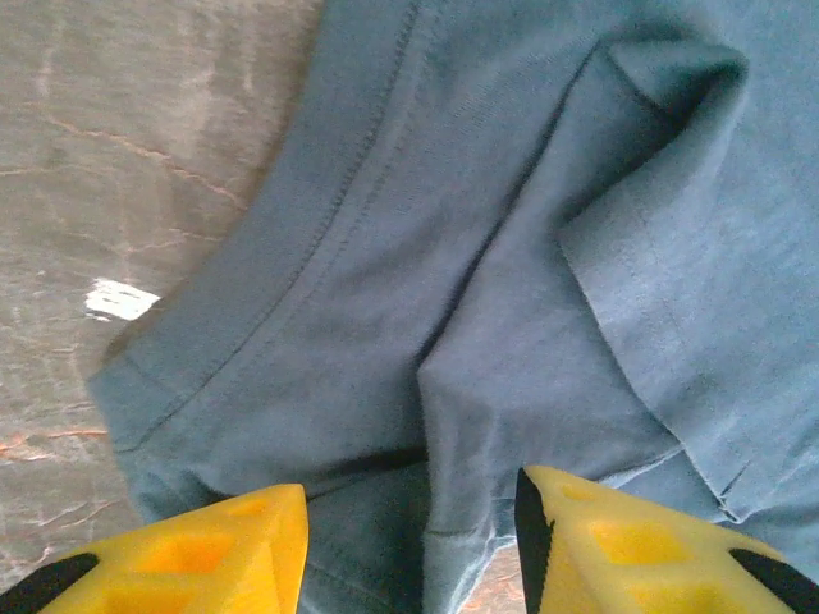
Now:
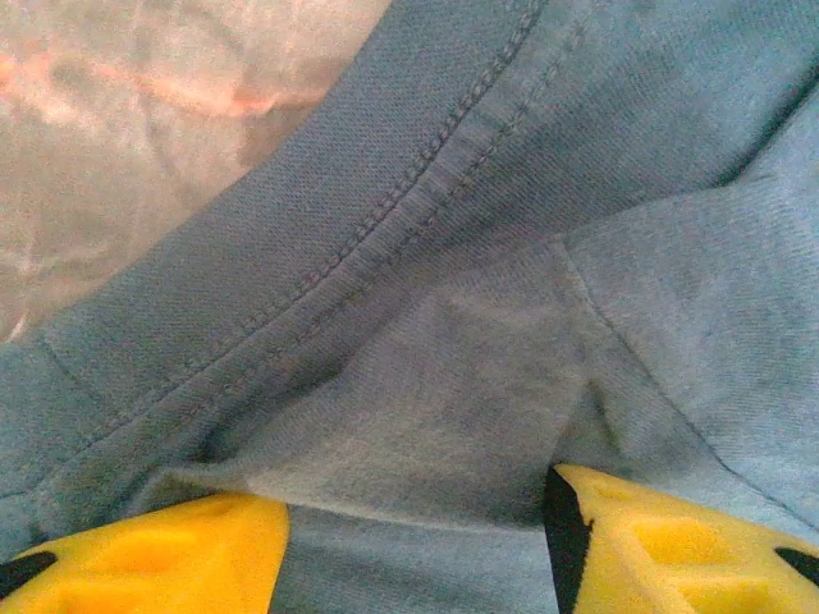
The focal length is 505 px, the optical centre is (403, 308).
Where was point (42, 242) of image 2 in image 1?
[45, 511]
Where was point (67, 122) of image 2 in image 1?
[40, 459]
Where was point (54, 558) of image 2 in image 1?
on the gripper
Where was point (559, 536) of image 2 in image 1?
on the gripper
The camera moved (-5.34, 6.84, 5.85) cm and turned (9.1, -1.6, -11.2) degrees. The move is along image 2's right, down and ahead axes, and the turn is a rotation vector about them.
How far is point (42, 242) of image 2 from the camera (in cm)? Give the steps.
Same point in image 1: (45, 511)
Lens distortion: small
With the camera's turn undone = (45, 511) rotated by (-9.1, 1.6, 11.2) degrees = (0, 527)
Parallax in y = 527 − 242 = 285 px
Pixels from centre = 527 − 308 = 219 px
Depth = (focal length × move down − pixels from centre × move ahead) / parallax = (505 × 6.84 − 219 × 5.85) / 285 = (3454.2 − 1281.15) / 285 = 2173.05 / 285 = 7.6 cm
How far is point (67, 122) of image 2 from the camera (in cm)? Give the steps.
Same point in image 1: (40, 459)
Lens distortion: small
With the camera's turn undone = (40, 459) rotated by (-9.1, 1.6, 11.2) degrees = (13, 470)
Parallax in y = 470 − 122 = 348 px
Pixels from centre = 470 − 308 = 162 px
Depth = (focal length × move down − pixels from centre × move ahead) / parallax = (505 × 6.84 − 162 × 5.85) / 348 = (3454.2 − 947.7) / 348 = 2506.5 / 348 = 7.2 cm
